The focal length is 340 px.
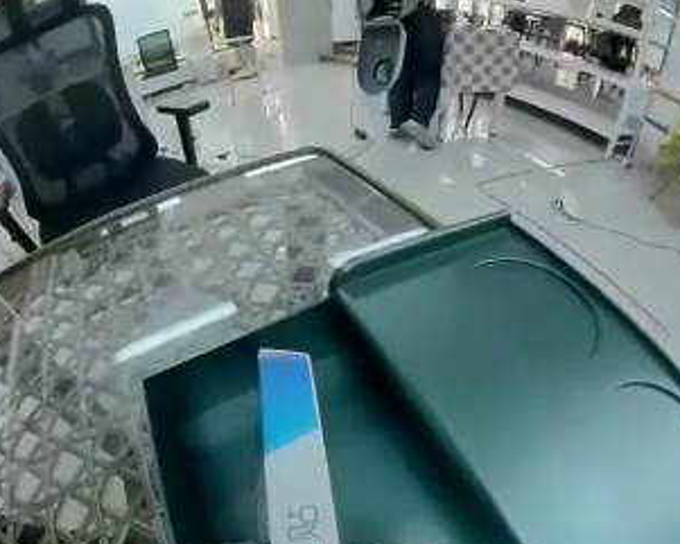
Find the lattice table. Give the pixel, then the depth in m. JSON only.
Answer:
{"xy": [77, 362], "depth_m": 0.259}

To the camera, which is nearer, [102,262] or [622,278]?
[102,262]

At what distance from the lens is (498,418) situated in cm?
12.4

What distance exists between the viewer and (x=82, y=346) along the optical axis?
0.896 feet

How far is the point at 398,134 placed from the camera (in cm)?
253.2

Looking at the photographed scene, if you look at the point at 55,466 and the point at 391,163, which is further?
the point at 391,163

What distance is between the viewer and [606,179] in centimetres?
207.9

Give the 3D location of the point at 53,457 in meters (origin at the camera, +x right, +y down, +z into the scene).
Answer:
(-0.226, 0.129, 0.185)

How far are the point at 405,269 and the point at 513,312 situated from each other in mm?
62

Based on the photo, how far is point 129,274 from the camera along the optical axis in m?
0.352

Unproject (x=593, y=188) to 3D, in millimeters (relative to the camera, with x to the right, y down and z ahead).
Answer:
(1558, -602, 1954)

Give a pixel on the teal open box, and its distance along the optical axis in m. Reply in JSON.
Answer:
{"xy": [211, 443], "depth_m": 0.172}

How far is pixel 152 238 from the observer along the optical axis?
0.401m

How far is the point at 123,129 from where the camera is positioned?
1.006 metres

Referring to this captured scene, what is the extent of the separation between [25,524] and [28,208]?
107.7cm

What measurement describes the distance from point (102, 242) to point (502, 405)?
0.479 metres

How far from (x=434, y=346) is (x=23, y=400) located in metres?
0.351

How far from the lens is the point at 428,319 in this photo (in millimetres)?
166
